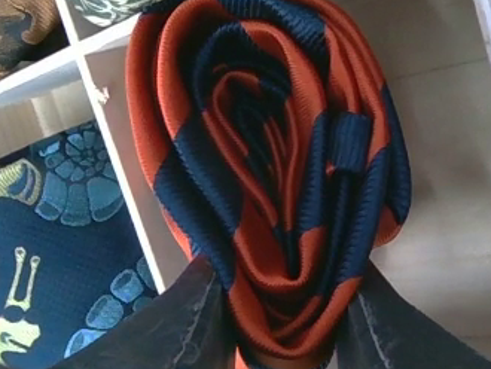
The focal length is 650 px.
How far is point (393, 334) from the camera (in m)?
0.091
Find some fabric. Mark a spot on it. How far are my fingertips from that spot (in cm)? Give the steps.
Where the fingertips would meet: at (286, 260), depth ≈ 14.9 cm
Fabric: at (267, 125), depth ≈ 12.7 cm
Ahead = object depth - fingertip depth = 12.7 - 14.9 = -2.2 cm
Right of the fingertips ≈ -0.3 cm
Down from the fingertips ≈ -2.9 cm
Total distance = sqrt(ahead^2 + right^2 + down^2) = sqrt((-2.2)^2 + (-0.3)^2 + (-2.9)^2) = 3.7 cm
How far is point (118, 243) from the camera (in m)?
0.192
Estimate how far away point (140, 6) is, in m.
0.127
